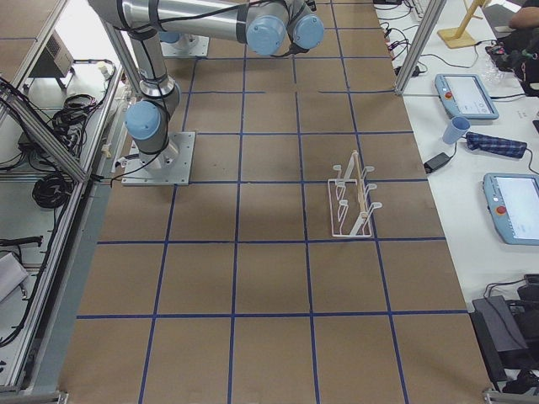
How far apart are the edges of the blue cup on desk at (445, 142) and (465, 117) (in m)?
0.124
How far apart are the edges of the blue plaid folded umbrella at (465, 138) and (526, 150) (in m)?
0.239
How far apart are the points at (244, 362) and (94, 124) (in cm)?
200.3
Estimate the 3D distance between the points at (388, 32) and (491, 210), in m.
1.100
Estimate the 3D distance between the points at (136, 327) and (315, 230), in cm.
63.9
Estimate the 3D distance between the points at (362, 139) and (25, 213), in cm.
195.5
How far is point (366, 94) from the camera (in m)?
1.401
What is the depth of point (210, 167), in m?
1.219
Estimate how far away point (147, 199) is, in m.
1.147
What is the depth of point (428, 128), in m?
1.402
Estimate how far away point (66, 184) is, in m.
1.917
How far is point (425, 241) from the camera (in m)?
1.057
